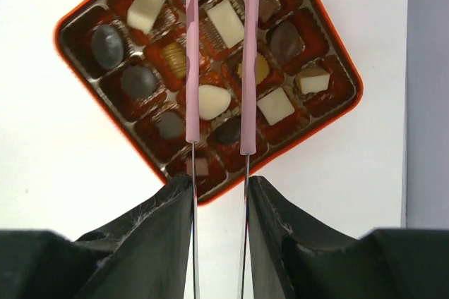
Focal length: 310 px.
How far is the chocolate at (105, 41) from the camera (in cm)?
23.4
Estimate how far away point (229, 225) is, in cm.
34.0
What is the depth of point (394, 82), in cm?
30.8
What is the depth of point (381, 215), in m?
0.354
